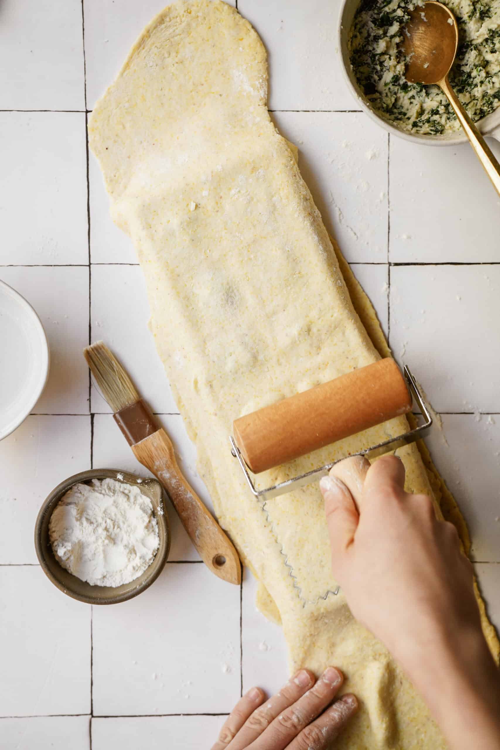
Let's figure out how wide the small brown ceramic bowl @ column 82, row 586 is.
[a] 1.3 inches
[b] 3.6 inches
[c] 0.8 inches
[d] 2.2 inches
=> [b]
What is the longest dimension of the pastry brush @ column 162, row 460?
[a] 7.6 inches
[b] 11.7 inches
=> [a]
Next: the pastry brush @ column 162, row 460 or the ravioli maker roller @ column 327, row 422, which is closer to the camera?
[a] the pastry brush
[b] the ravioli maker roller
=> [b]
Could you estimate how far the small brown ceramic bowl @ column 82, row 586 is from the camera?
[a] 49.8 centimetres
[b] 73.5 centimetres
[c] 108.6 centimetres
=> [a]
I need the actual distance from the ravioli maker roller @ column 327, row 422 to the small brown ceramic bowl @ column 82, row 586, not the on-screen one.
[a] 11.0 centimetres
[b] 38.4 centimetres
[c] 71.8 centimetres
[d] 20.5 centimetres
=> [d]
